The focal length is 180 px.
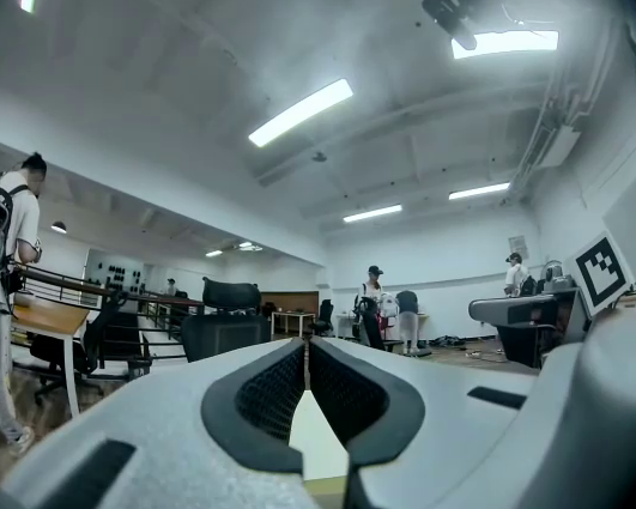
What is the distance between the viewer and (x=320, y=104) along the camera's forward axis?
54.31 inches

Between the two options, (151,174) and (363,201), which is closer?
(151,174)

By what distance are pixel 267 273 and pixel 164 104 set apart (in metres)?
4.934

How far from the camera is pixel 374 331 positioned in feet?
5.013

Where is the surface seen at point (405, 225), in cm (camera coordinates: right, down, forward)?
(219.6, -70.5, 431.8)

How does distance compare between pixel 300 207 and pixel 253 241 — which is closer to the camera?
pixel 253 241

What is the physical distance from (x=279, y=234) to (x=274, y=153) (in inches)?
62.47

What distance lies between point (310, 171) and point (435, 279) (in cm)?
360.3

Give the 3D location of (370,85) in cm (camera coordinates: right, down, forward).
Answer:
(71.8, -212.5, 174.5)

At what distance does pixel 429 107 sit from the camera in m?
1.858

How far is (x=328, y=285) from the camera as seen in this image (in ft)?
16.332

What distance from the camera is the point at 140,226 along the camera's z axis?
136.98 inches

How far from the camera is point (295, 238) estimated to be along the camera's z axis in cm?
412.8

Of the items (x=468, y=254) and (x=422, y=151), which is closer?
(x=422, y=151)

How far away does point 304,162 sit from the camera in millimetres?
2859

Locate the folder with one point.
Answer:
(320, 452)

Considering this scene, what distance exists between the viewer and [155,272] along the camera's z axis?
3.873m

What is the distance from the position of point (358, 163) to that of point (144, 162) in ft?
10.891
